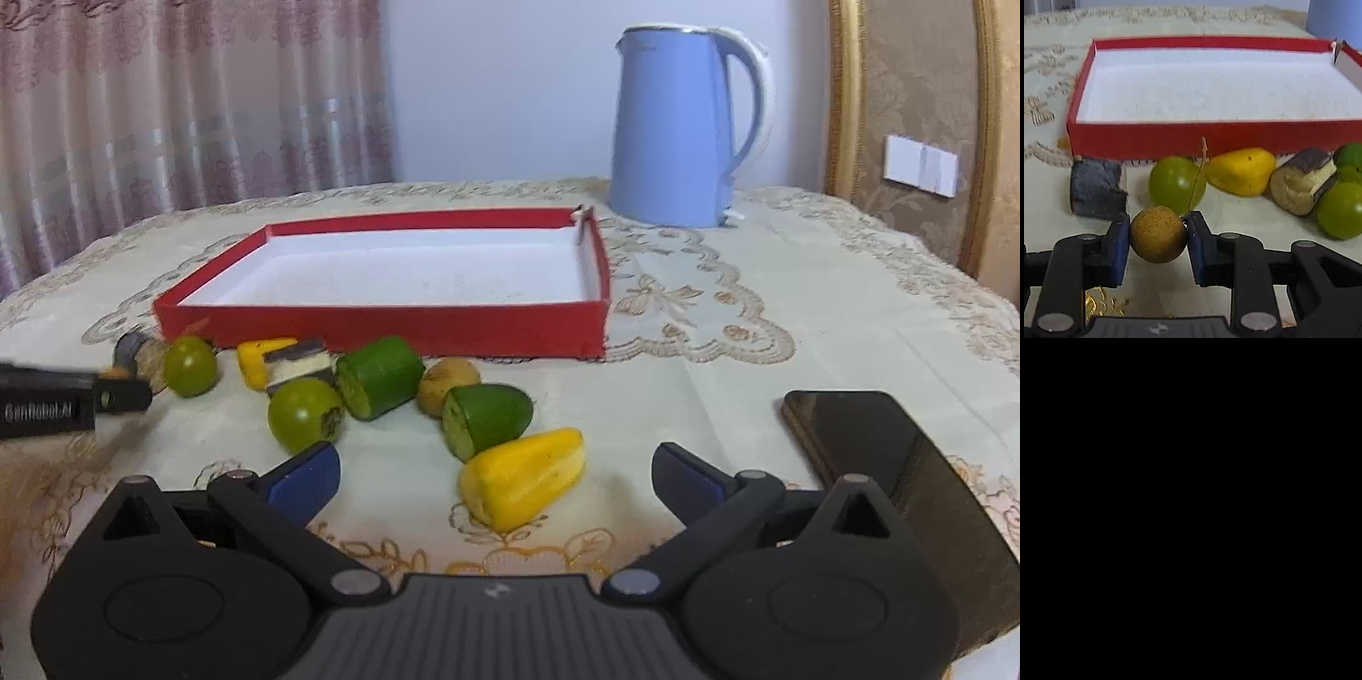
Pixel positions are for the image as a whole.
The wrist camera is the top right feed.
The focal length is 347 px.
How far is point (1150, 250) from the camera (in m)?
0.128
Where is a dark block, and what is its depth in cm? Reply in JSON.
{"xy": [1097, 191], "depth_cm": 19.1}
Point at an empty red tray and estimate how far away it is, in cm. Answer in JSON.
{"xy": [1244, 134], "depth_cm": 24.1}
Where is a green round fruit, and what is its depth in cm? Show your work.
Position in the image: (1176, 179)
Endpoints: (1150, 174), (1204, 194)
Size in pixels = sqrt((1204 - 1150)^2 + (194 - 174)^2) = 58 px
Real size ≈ 3.5 cm
Depth = focal length * real size / size in pixels = 347 * 3.5 / 58 = 20.9 cm
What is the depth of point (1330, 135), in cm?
24.8
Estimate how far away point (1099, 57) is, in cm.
39.2
